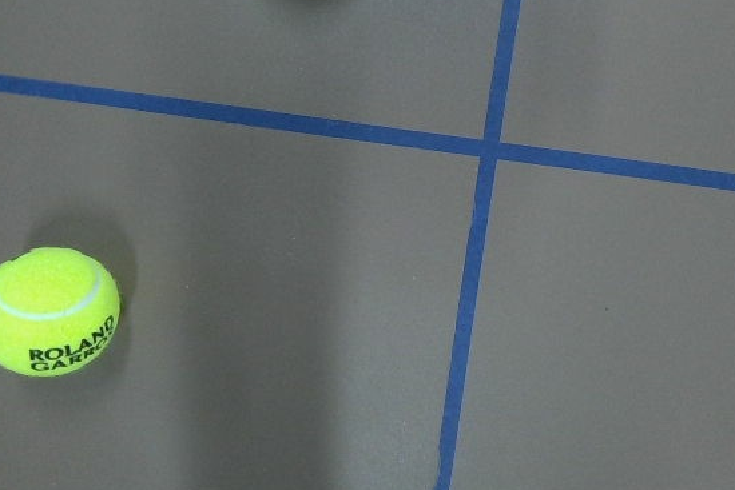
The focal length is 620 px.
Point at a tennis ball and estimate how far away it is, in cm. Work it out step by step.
Location: (48, 303)
Endpoints: (47, 247), (47, 375)
Size in pixels = 375 - 247 = 128 px
Physical size: about 6.6 cm
Depth = focal length * physical size / size in pixels = 620 * 6.6 / 128 = 32.0 cm
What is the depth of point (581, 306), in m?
0.368
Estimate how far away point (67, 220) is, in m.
0.367
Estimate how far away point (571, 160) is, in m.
0.364
